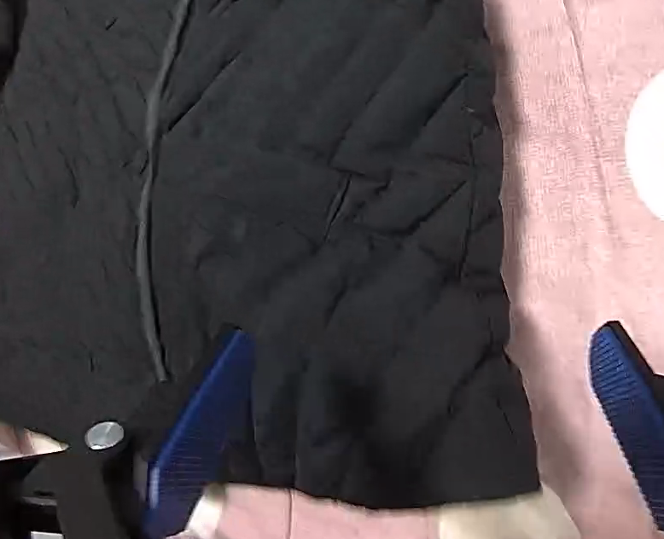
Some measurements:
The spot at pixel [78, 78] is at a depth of 0.377 metres.
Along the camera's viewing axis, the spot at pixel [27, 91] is 0.429 metres out.
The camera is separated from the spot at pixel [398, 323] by 0.221 metres.
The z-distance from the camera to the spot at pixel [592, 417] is 0.208 metres.
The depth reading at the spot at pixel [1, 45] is 0.447 metres.
